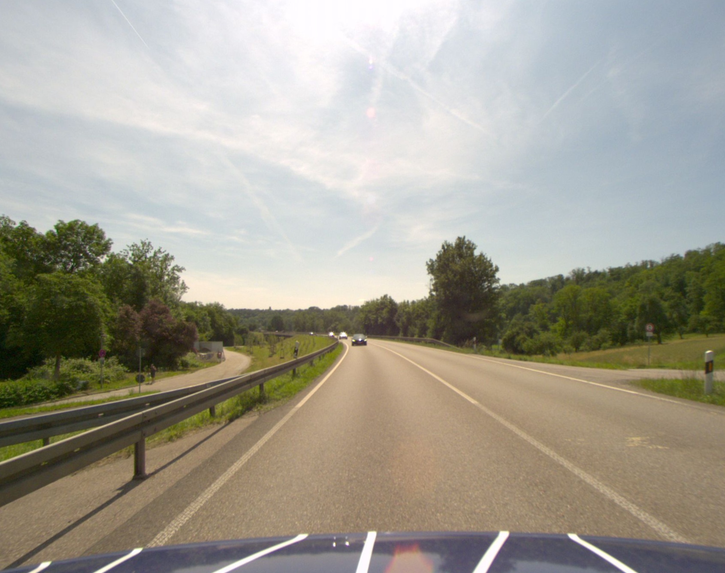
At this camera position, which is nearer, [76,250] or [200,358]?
[76,250]

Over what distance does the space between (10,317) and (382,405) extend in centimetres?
4272

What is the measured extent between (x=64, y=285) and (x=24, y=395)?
364 inches

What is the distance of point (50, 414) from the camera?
16.2 metres

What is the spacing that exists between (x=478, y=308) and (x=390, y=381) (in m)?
27.0

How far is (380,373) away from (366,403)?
642cm

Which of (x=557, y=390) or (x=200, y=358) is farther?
(x=200, y=358)

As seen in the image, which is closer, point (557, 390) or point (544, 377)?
point (557, 390)

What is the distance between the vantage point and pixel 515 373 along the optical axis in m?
13.8

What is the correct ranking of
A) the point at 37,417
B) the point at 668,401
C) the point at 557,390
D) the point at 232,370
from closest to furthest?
the point at 668,401, the point at 557,390, the point at 37,417, the point at 232,370

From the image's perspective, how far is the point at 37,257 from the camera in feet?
181

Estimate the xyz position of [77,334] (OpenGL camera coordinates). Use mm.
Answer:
(-20621, -3595, -28894)

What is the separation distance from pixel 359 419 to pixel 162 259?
71.7 meters

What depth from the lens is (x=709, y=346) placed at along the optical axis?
193ft

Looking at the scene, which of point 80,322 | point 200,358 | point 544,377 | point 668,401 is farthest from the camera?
point 200,358

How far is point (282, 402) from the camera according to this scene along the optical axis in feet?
31.1

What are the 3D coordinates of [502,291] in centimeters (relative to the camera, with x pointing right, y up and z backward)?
(1340, -53, -3652)

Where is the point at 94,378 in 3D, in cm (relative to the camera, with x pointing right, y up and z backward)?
(-2233, -779, -3281)

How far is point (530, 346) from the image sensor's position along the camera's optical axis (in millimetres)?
71009

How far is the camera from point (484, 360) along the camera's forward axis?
20.0 meters

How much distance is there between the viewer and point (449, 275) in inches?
1451

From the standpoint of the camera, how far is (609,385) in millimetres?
10482

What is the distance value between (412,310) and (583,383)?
188 ft
